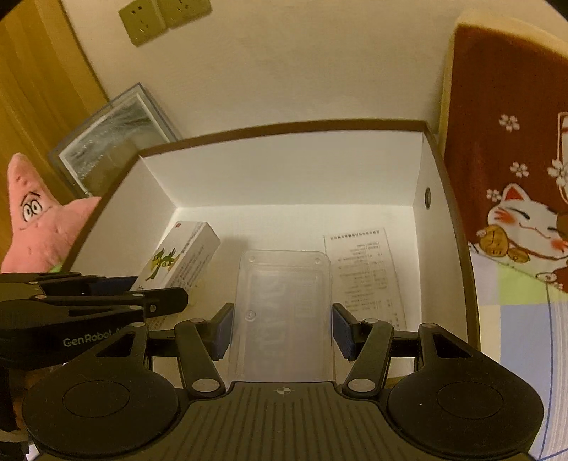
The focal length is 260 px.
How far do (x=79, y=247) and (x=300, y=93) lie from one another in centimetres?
38.0

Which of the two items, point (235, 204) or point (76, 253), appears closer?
point (76, 253)

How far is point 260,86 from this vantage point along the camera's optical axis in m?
0.377

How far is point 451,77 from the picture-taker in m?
0.130

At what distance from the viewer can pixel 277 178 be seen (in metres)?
0.296

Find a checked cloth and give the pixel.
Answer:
(515,312)

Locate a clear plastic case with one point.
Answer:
(282, 312)

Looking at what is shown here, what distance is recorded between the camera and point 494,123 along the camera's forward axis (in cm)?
13.2

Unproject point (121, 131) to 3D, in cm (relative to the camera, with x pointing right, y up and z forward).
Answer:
(-29.7, 21.1, 39.0)

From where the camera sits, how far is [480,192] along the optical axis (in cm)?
18.3

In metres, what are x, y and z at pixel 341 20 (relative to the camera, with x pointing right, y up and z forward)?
(0.080, 0.307, 0.258)

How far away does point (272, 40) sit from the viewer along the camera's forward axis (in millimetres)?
305

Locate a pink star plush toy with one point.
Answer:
[39, 220]

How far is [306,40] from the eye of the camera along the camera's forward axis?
0.297 m

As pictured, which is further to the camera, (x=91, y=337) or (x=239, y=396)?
(x=91, y=337)

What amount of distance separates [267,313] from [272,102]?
384mm

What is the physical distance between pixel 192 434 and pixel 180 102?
1.710 ft

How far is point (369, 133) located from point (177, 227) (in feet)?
0.639

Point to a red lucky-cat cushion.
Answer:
[508,142]

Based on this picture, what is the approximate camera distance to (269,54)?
325 millimetres
